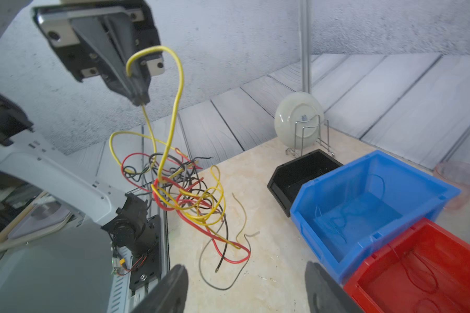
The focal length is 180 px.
Along the line the hand is pointing, how far ahead of the fingertips does the blue bin at (354, 208) lie, in centimetres? Return JSON.

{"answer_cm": 27.5}

Is the black tray at (296, 172) inside 28 centimeters of the manipulator's finger tips? Return JSON.

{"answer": false}

For alignment with the blue bin at (354, 208), is a rightward move of the end effector required? Return JSON.

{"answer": true}

